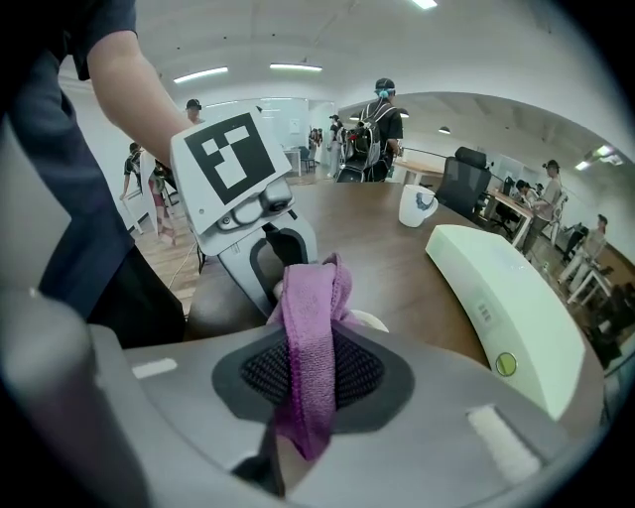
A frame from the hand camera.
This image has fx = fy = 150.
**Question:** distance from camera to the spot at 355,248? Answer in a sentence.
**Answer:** The camera is 11.2 inches from the spot at 355,248.

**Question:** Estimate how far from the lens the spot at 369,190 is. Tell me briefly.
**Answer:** Close to 24.1 inches.

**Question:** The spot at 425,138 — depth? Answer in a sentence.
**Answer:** Its depth is about 137.8 inches.

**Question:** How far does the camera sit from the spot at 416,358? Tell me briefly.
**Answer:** 1.9 inches or so.

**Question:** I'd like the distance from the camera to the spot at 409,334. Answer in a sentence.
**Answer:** That's 5.9 inches.

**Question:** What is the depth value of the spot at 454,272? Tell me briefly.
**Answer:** Roughly 7.4 inches.

